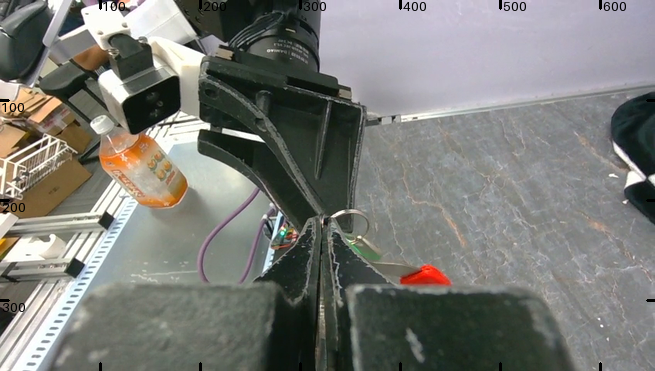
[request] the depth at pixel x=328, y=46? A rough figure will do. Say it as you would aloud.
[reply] sixty-six centimetres
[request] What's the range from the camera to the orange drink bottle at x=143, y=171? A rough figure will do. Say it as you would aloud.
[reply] fifty-nine centimetres
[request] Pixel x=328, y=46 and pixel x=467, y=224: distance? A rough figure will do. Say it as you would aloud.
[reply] forty-three centimetres
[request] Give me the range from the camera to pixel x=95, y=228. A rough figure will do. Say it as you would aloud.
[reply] sixty-seven centimetres
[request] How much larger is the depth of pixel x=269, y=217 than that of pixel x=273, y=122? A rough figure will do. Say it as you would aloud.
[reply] thirty-eight centimetres
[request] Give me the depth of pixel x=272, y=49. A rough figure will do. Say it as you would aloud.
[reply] twenty-two centimetres
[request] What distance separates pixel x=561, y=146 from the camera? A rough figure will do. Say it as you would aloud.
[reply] fifty-three centimetres
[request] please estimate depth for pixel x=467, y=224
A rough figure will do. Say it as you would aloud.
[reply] forty-eight centimetres
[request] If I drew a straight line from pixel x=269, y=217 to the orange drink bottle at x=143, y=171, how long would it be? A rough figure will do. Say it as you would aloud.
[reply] twenty-four centimetres
